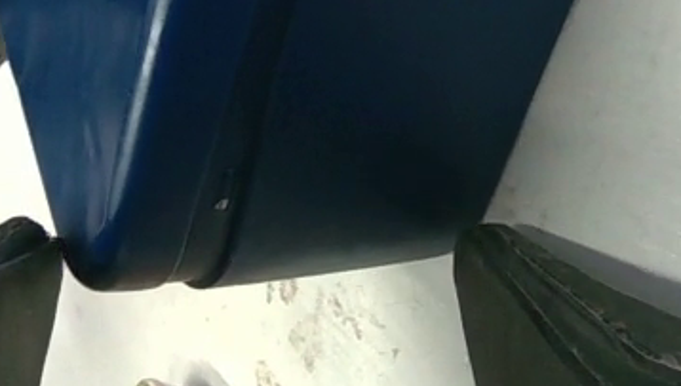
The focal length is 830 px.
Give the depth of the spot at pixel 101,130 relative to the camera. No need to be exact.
11 centimetres

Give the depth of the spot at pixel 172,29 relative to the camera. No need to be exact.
10 centimetres

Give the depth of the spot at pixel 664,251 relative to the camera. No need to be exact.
13 centimetres

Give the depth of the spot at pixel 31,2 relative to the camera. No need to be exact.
16 centimetres

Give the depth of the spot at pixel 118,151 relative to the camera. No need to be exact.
11 centimetres

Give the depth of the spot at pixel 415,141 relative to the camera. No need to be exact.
13 centimetres

